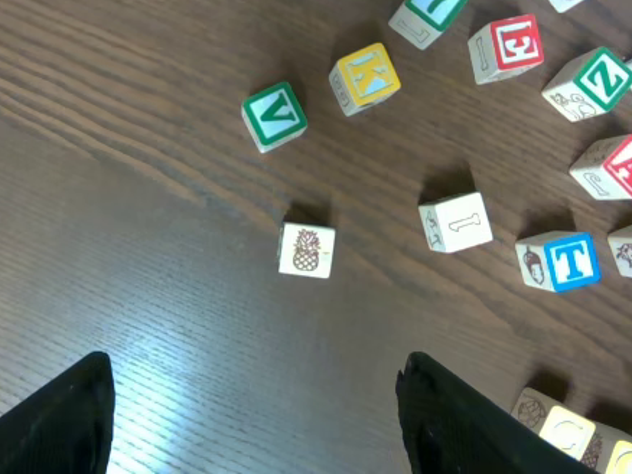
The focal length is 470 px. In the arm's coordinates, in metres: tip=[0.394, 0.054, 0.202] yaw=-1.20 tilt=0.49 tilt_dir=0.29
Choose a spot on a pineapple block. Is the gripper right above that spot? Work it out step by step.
Pineapple block: at (305, 245)
Spot straight below the gripper: (236, 276)
Error right in the picture ~ 0.041 m
Error up in the picture ~ 0.022 m
Picture right, in the arm's axes = (cos(yaw), sin(yaw)) = (cos(-1.20), sin(-1.20)) = (0.362, -0.932)
Picture up, in the arm's axes = (-sin(yaw), cos(yaw)) = (0.932, 0.362)
Move = error right * picture right + error up * picture up = 0.041 * (0.362, -0.932) + 0.022 * (0.932, 0.362) = (0.035, -0.030) m
New position = tip + move = (0.394, 0.054) + (0.035, -0.030) = (0.429, 0.024) m
Distance to move = sqrt(0.035**2 + (-0.030)**2) = 0.046 m
Lined up (within 0.02 m)? 0.046 >= 0.02, so no
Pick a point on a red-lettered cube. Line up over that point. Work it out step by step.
Red-lettered cube: at (504, 46)
Spot straight below the gripper: (236, 276)
Error right in the picture ~ 0.159 m
Error up in the picture ~ 0.142 m
Picture right, in the arm's axes = (cos(yaw), sin(yaw)) = (cos(-1.20), sin(-1.20)) = (0.362, -0.932)
Picture up, in the arm's axes = (-sin(yaw), cos(yaw)) = (0.932, 0.362)
Move = error right * picture right + error up * picture up = 0.159 * (0.362, -0.932) + 0.142 * (0.932, 0.362) = (0.190, -0.097) m
New position = tip + move = (0.394, 0.054) + (0.190, -0.097) = (0.584, -0.043) m
Distance to move = sqrt(0.190**2 + (-0.097)**2) = 0.213 m
Lined up already (within 0.02 m)? 0.213 >= 0.02, so no
